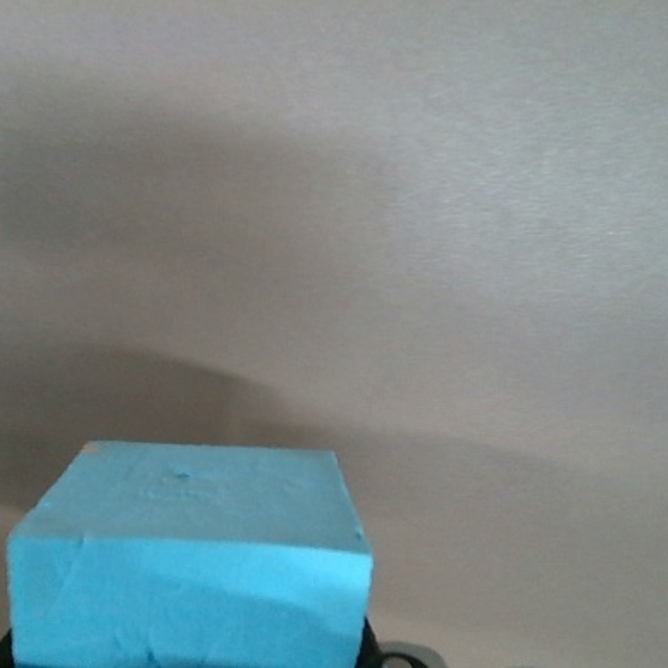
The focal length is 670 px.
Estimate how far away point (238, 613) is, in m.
0.11
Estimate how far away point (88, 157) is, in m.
0.20
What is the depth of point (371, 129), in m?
0.19
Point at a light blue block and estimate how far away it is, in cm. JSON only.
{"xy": [190, 582], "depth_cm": 10.9}
